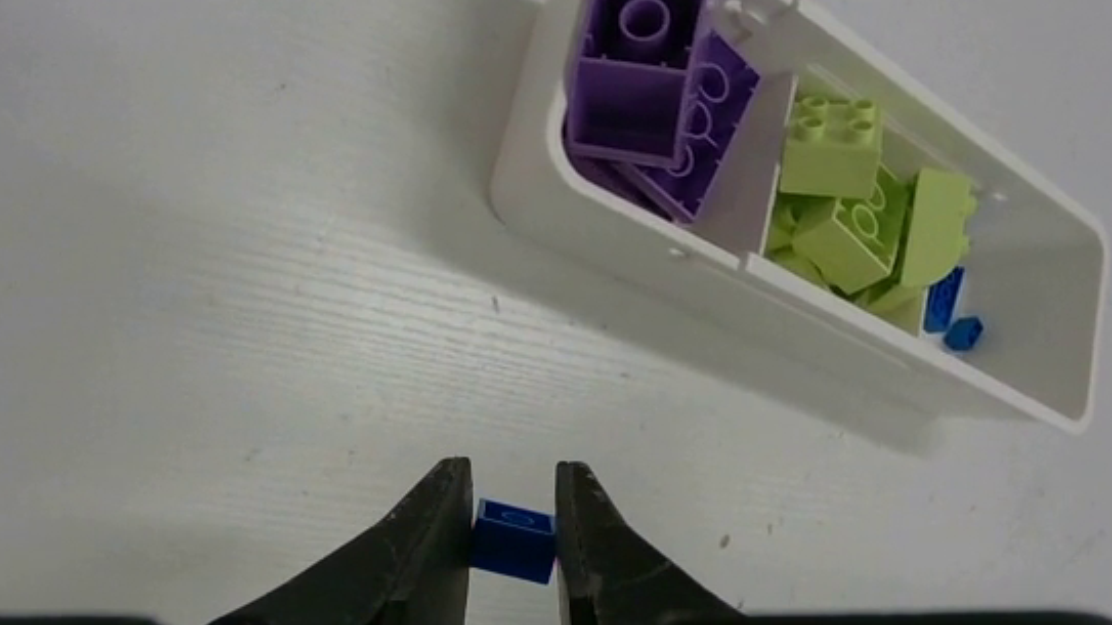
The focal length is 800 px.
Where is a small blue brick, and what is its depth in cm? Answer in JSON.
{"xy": [515, 542], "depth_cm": 14.7}
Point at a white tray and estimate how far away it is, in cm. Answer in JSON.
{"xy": [1037, 261], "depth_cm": 36.7}
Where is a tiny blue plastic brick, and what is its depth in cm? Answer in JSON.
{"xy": [965, 332], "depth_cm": 37.2}
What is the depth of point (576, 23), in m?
0.219
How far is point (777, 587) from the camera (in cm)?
32.6
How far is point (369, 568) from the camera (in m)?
0.093
